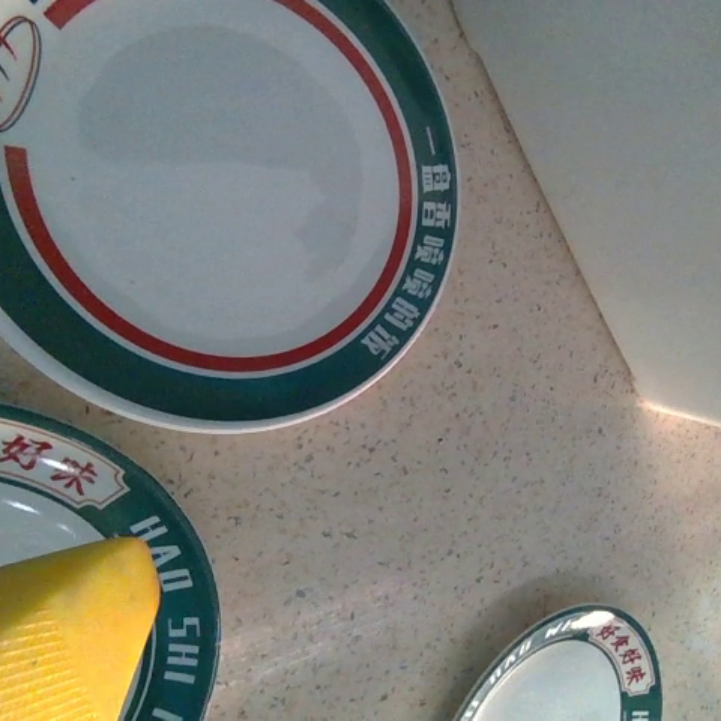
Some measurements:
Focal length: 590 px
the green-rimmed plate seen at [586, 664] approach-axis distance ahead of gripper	15.9cm
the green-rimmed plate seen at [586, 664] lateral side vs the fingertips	Right
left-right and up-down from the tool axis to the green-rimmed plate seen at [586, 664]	Right: 8.7cm / down: 24.6cm
